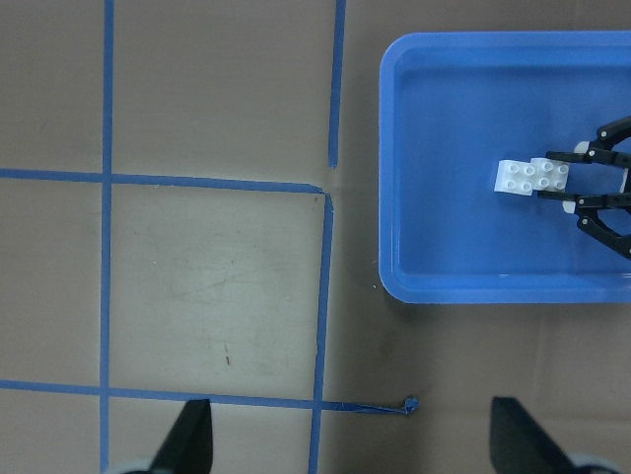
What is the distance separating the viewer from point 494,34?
0.43 meters

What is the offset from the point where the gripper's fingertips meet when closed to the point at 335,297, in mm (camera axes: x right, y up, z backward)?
(5, -8, -336)

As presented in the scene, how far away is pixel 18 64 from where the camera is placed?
0.48 m

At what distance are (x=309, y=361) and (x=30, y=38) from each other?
0.46 m

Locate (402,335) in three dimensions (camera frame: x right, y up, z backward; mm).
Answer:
(91, -108, -499)

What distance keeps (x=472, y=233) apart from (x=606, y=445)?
28.5 centimetres

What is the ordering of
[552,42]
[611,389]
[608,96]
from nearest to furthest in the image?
1. [552,42]
2. [608,96]
3. [611,389]

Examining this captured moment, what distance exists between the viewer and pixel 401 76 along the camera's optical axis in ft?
1.54

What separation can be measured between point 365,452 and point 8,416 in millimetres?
410

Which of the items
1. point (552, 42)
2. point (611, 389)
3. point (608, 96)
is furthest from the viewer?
point (611, 389)

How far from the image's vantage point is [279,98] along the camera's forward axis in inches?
18.78

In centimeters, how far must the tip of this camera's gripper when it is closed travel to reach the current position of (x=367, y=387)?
36.5

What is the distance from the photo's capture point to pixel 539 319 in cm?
49.3

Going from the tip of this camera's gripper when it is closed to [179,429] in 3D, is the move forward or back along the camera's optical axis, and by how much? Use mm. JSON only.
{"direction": "back", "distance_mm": 36}

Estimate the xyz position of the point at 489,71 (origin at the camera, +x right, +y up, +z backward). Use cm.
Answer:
(17.4, 16.9, -46.7)

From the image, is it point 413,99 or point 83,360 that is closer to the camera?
point 413,99

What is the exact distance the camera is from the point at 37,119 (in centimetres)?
48.6

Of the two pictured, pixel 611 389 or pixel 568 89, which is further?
pixel 611 389

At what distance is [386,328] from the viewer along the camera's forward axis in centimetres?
49.9

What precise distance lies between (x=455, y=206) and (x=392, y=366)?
0.19 meters

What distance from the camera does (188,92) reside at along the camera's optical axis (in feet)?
1.57

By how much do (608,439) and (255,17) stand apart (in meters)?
0.60

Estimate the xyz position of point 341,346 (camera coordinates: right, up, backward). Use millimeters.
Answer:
(24, -121, -502)

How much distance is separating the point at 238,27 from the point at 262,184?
163 millimetres

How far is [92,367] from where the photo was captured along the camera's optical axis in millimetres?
512

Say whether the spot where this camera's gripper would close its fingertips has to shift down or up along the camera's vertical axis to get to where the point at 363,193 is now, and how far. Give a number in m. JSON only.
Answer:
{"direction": "up", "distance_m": 0.104}
